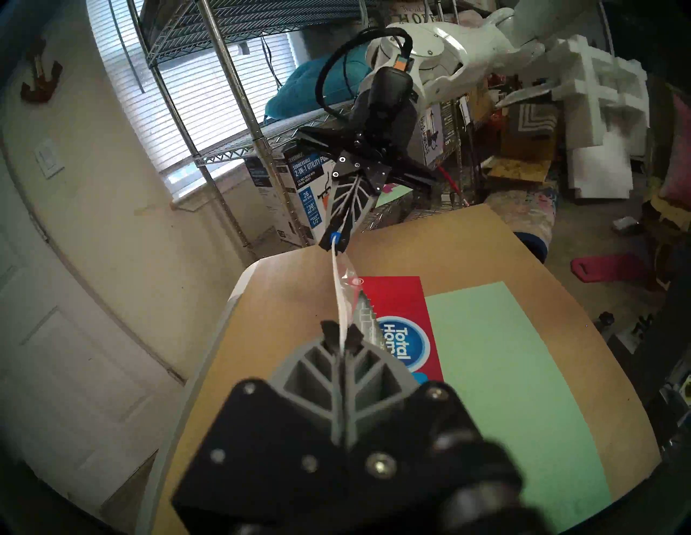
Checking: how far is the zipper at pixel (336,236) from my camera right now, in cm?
Looks like 23.4 cm.
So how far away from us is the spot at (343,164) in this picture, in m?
The depth is 0.248 m.
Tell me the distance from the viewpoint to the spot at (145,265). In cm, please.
84.7 cm, roughly.
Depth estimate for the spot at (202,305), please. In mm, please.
Roughly 1036 mm from the viewpoint.
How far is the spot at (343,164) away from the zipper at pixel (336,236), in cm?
7.3 cm or so.
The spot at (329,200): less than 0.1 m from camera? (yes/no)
No.
